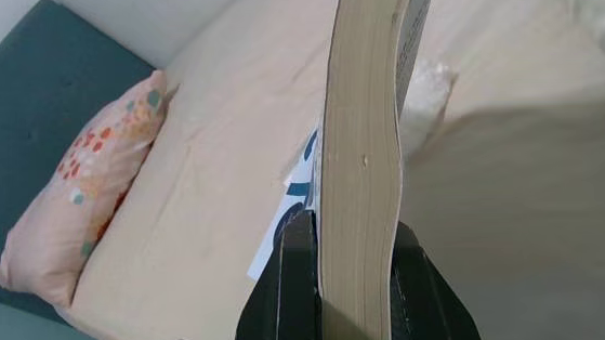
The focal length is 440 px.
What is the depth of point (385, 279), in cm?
7.1
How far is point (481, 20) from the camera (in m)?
0.348
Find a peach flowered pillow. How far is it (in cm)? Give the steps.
Position in the image: (79, 181)
Edge pixels: (26, 292), (132, 87)
Apparent span = √((132 - 26)² + (292 - 87)²) = 231 px
Actual span ≈ 62.0 cm
Distance = focal length · actual span / apparent span = 440 · 62.0 / 231 = 118.1 cm
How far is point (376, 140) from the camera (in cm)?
7.5
